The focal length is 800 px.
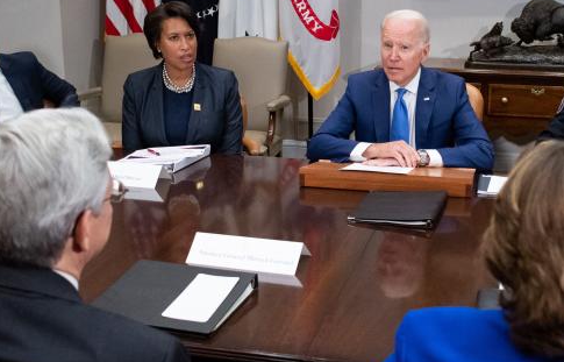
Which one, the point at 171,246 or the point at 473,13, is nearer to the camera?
the point at 171,246

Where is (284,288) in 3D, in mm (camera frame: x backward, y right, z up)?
(-1779, 7, -233)

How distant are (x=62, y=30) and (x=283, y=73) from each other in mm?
1458

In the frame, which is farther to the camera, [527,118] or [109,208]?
[527,118]

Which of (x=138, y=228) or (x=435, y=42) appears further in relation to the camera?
(x=435, y=42)

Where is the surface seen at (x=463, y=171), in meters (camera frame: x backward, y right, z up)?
(-2.44, 0.56, 0.03)

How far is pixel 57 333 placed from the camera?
1.15 metres

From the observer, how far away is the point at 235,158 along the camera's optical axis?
292 cm

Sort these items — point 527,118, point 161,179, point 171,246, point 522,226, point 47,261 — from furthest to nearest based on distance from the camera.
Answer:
point 527,118
point 161,179
point 171,246
point 47,261
point 522,226

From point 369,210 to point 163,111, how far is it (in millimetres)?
1323

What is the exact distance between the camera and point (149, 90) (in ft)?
10.7

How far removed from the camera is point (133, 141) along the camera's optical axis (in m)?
3.27

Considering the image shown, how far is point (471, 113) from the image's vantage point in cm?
297

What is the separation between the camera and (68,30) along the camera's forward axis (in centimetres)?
501

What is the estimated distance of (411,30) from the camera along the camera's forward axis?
2891mm

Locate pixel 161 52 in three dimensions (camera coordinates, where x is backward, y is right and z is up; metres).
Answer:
(-3.31, -0.49, 0.52)

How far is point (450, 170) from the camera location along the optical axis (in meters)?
2.46

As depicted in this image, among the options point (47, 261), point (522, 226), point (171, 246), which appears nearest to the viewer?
point (522, 226)

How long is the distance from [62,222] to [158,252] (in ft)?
2.67

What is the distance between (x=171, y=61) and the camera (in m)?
3.26

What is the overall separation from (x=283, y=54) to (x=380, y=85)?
4.68 feet

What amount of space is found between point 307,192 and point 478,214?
0.54 m

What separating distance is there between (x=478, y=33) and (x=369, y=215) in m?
3.09
